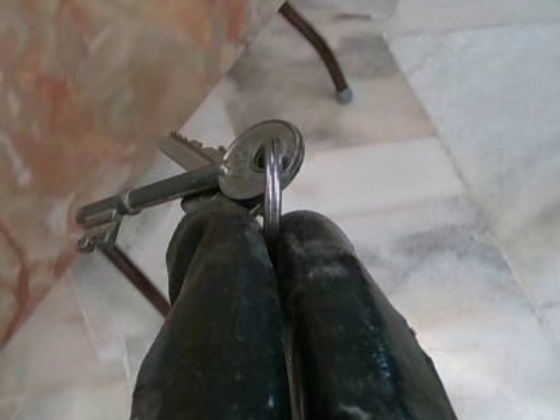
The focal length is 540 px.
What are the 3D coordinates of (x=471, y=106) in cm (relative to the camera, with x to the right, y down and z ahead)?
(32.3, -17.6, 93.5)

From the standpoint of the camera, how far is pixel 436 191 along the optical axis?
87.2cm

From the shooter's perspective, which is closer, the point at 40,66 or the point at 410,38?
the point at 40,66

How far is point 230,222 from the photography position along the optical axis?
0.268ft

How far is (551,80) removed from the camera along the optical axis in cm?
93.8

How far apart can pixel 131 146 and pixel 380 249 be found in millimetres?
418

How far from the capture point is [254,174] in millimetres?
102

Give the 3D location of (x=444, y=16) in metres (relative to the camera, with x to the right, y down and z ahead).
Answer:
(0.307, -0.362, 1.030)

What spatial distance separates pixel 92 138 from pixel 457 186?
0.576m

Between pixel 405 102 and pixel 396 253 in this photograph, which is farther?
pixel 405 102

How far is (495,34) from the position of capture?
99.5cm

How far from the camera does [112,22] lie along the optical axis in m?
0.505

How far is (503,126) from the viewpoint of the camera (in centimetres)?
91.1

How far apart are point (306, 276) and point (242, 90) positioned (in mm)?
967

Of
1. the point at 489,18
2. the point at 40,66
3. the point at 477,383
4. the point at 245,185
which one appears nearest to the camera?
the point at 245,185

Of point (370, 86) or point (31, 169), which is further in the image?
point (370, 86)

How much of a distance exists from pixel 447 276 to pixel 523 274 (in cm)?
10.7

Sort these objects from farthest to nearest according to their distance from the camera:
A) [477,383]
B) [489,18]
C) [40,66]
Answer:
[489,18], [477,383], [40,66]

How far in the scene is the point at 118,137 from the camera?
0.581m

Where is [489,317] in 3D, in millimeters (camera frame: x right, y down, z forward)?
(294, 152, 778)

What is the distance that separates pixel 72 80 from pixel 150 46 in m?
0.102

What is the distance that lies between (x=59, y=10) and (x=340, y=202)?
540 mm

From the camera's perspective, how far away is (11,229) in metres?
0.506
